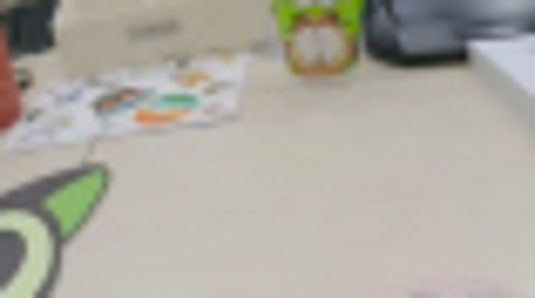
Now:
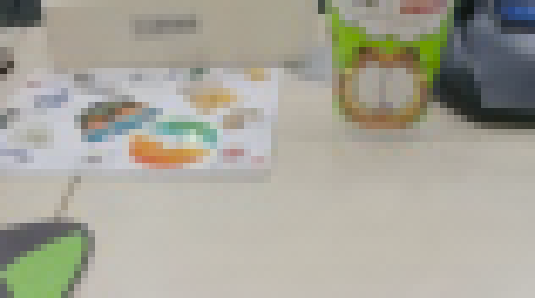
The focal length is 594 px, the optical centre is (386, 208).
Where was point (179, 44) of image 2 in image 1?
[165, 43]
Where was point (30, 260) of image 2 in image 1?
[65, 190]
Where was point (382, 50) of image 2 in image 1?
[311, 16]
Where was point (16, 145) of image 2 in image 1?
[45, 129]
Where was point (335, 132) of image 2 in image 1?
[288, 85]
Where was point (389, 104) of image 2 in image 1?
[322, 57]
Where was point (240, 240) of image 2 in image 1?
[218, 158]
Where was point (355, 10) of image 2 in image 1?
out of view
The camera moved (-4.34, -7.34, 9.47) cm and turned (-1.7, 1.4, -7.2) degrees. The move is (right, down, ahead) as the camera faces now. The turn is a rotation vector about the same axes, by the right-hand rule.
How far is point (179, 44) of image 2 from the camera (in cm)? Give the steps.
Match in image 1: (165, 43)
Lens distortion: too large to triangulate
Depth ≈ 41.7 cm
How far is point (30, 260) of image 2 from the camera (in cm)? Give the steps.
Match in image 1: (65, 190)
Lens distortion: too large to triangulate
Depth ≈ 25.0 cm
